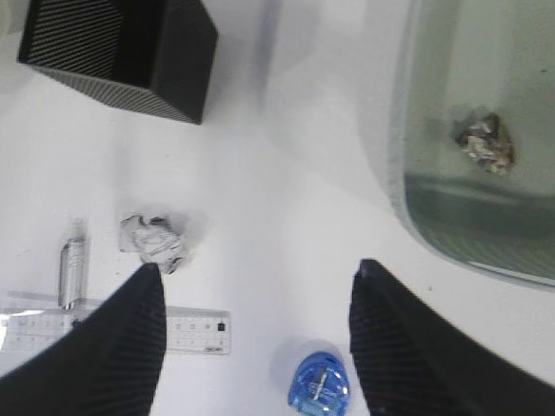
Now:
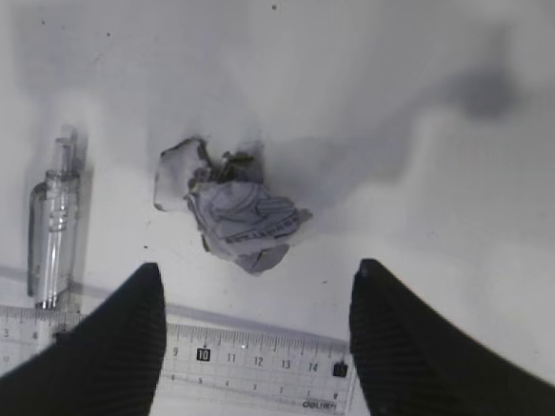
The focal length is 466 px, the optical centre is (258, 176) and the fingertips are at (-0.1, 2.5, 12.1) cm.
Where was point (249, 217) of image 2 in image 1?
[158, 240]
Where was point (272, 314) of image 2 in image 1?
[182, 299]
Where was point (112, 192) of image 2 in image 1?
[100, 248]
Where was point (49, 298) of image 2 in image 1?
[69, 302]
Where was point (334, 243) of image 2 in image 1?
[207, 256]
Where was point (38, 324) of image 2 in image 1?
[64, 317]
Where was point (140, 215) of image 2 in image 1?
[113, 257]
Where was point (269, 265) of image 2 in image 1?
[174, 268]
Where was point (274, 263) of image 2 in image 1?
[176, 267]
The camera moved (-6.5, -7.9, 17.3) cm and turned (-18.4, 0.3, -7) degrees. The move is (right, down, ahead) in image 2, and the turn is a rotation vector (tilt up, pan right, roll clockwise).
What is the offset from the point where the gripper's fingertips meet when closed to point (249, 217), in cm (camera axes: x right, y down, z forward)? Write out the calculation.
Same point in image 1: (158, 240)
Lens distortion: small
Corrected for the turn = (158, 240) rotated by (18.4, -0.3, 7) degrees = (156, 76)
Shift in y = 76 − 217 = -141 px
Pixels from centre = 76 − 176 = -100 px
Depth = (focal length × move down − pixels from centre × move ahead) ÷ shift = (466 × (-7.9) − (-100) × 17.3) ÷ (-141) = (-3681.4 − (-1730)) ÷ (-141) = -1951.4 ÷ (-141) = 13.8 cm
Right of the camera = (x − centre x) × depth ÷ focal length = (249 − 258) × 13.8 ÷ 466 = -0.3 cm
Down from the camera = (y − centre y) × depth ÷ focal length = (217 − 176) × 13.8 ÷ 466 = 1.2 cm
Offset = (right, down, depth) − fingertips = (-0.3, 1.2, 13.8) − (-0.1, 2.5, 12.1) = (-0.2, -1.3, 1.7) cm
If I closed now, would that point be between the fingertips? no
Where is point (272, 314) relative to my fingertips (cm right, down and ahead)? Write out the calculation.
Same point in image 1: (182, 299)
Lens distortion: small
Corrected for the turn = (182, 299) rotated by (18.4, -0.3, 7) degrees = (177, 137)
Shift in y = 137 − 314 = -177 px
Pixels from centre = 137 − 176 = -39 px
Depth = (focal length × move down − pixels from centre × move ahead) ÷ shift = (466 × (-7.9) − (-39) × 17.3) ÷ (-177) = (-3681.4 − (-674.7)) ÷ (-177) = -3006.7 ÷ (-177) = 17.0 cm
Right of the camera = (x − centre x) × depth ÷ focal length = (272 − 258) × 17.0 ÷ 466 = 0.5 cm
Down from the camera = (y − centre y) × depth ÷ focal length = (314 − 176) × 17.0 ÷ 466 = 5.0 cm
Offset = (right, down, depth) − fingertips = (0.5, 5.0, 17.0) − (-0.1, 2.5, 12.1) = (0.6, 2.5, 4.9) cm
If I closed now, would that point be between the fingertips? no
